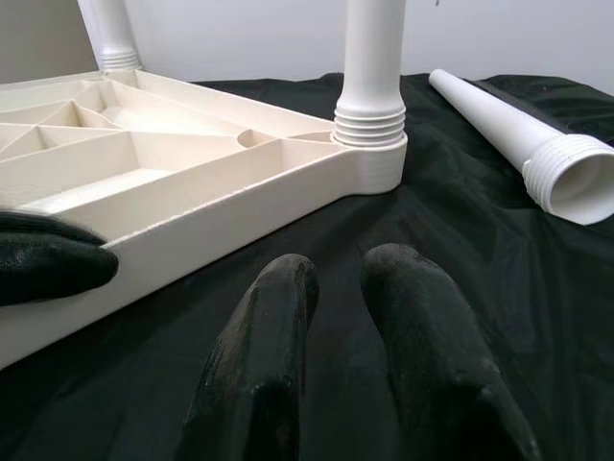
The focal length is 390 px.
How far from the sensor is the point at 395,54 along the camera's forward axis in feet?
0.75

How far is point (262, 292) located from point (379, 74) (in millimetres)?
195

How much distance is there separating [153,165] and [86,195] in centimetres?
5.7

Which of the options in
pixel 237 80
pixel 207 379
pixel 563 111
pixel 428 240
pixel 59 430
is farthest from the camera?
pixel 237 80

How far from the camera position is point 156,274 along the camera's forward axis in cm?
18.5

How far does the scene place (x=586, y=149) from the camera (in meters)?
0.21

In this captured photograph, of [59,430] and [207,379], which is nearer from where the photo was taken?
[207,379]

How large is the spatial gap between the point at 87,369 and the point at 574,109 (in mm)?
525

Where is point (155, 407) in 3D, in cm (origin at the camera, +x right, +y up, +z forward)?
(-5.5, -6.6, 14.0)

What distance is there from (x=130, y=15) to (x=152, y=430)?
1.980 feet

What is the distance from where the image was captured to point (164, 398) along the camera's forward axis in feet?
0.47

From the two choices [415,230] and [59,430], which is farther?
[415,230]

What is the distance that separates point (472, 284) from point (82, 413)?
0.17m

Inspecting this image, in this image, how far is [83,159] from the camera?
11.59 inches

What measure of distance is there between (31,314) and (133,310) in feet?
0.14

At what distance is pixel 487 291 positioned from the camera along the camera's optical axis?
184mm

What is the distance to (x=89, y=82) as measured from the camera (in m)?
0.49

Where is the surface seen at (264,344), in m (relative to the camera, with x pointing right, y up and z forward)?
(-0.007, -0.019, 0.061)

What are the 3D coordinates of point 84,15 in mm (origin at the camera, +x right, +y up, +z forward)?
(-317, 299, 553)

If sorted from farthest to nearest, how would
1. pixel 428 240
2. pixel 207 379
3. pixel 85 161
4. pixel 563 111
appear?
pixel 563 111, pixel 85 161, pixel 428 240, pixel 207 379

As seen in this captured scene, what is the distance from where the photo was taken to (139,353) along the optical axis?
162 mm

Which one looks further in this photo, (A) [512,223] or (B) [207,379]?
(A) [512,223]

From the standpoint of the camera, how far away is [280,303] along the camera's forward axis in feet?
0.23
